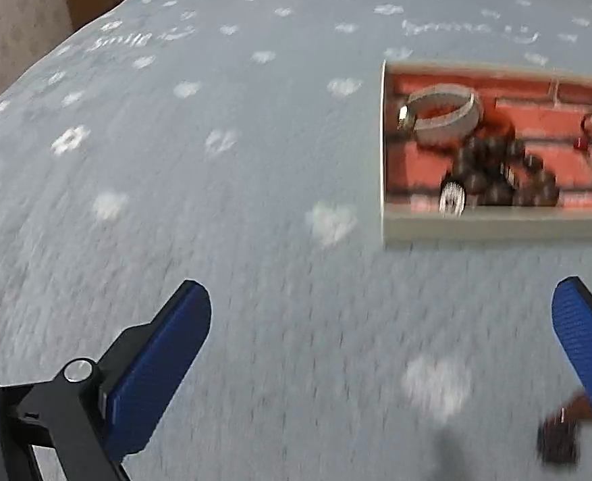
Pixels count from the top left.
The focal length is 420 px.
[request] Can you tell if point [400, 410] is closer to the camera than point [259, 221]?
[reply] Yes.
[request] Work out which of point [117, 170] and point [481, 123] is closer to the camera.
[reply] Point [481, 123].
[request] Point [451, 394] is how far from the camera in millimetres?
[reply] 217 mm.
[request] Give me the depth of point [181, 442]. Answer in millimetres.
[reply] 215 mm.
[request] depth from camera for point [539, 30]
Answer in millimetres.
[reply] 559 mm.
